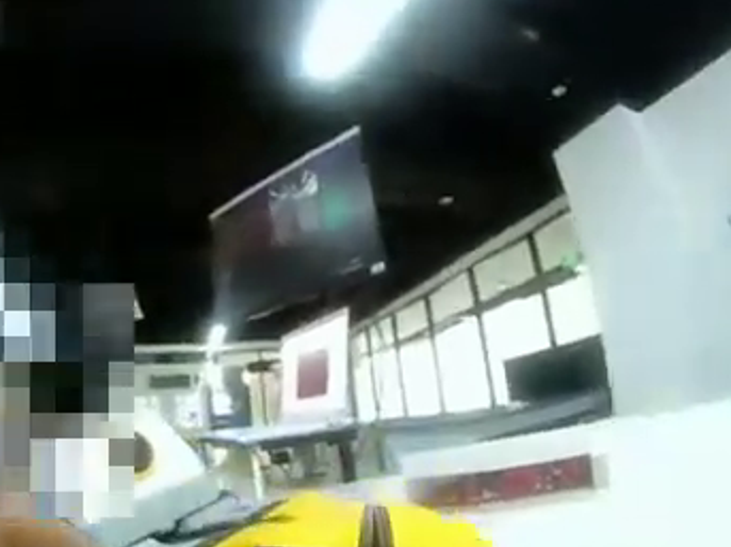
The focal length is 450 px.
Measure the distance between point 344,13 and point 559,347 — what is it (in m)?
2.825

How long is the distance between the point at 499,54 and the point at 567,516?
8.327ft

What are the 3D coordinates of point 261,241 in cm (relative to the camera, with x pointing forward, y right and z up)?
(113.9, -26.9, 8.3)

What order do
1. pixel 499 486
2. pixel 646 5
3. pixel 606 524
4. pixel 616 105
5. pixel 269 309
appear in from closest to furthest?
pixel 606 524 < pixel 499 486 < pixel 269 309 < pixel 646 5 < pixel 616 105

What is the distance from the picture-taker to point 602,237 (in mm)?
2657

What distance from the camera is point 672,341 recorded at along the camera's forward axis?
216.5 cm

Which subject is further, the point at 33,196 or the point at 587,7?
the point at 33,196

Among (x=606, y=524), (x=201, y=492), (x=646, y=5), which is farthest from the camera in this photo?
(x=646, y=5)

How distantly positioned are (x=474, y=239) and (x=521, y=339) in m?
1.065

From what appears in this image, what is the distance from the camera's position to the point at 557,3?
1.992 m

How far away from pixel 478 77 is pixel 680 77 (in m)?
1.364

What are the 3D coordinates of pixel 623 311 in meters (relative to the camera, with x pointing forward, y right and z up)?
(2.493, 1.620, -0.233)

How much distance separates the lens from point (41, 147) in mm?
2256

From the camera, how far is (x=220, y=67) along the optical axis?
2151 millimetres

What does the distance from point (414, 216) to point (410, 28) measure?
189.8 cm

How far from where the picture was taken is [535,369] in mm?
3466

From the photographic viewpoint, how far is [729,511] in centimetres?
22.5

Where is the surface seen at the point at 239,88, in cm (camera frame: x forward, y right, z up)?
(231.3, -71.0, 104.6)

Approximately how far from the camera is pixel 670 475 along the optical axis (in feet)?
1.270

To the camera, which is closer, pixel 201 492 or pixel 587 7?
pixel 201 492

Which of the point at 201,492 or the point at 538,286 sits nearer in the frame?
the point at 201,492

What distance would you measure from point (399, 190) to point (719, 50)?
2.546m

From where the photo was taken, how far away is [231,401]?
16.353 ft
